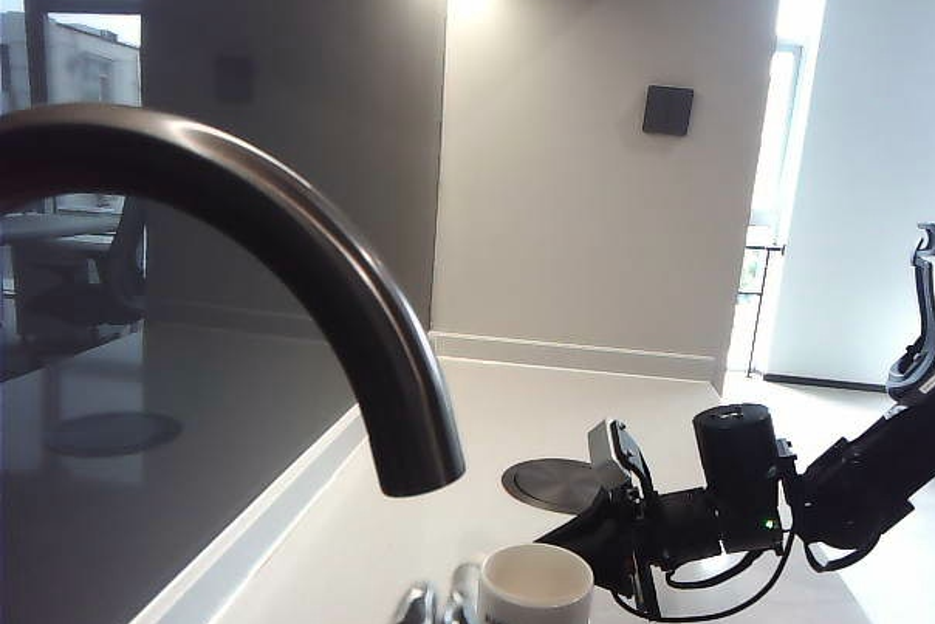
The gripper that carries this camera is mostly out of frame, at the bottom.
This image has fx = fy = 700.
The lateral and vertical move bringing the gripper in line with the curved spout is 9.3 cm to the left and 3.7 cm up.
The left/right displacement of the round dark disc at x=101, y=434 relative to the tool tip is 26.0 cm to the left.
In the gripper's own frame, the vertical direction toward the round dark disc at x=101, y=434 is down.
